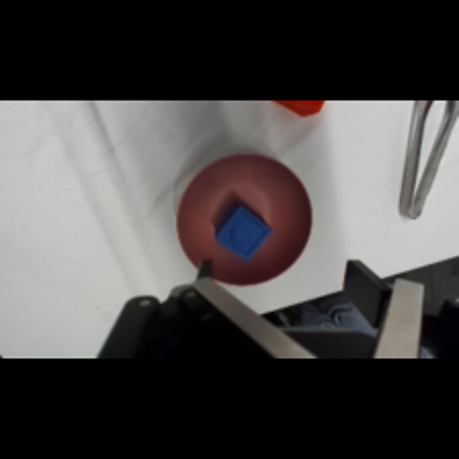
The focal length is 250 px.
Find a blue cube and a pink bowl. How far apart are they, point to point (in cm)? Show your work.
Blue cube: at (242, 230), depth: about 33.0 cm
Pink bowl: at (197, 203), depth: about 34.7 cm
Offset across the image: about 7.3 cm
Depth offset = 34.7 - 33.0 = 1.7 cm
Total distance = sqrt(offset across the image^2 + depth offset^2) = sqrt(7.3^2 + 1.7^2) = 7.5 cm
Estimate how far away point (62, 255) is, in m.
0.374
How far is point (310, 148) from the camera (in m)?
0.353
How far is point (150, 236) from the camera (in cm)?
37.5
